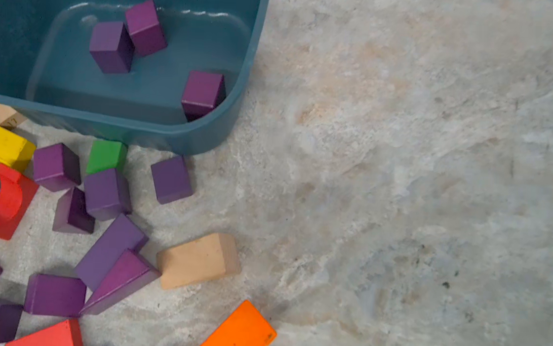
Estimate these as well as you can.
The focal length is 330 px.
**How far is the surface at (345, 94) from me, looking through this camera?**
323 mm

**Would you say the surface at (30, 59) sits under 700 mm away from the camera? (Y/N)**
Y

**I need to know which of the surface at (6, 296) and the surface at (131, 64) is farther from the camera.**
The surface at (131, 64)

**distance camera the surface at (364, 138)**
310 mm

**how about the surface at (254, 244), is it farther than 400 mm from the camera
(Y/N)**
N

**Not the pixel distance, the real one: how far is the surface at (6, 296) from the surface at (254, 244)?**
230 mm

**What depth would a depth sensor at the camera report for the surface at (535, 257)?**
286 mm

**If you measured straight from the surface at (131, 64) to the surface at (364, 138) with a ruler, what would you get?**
228 mm

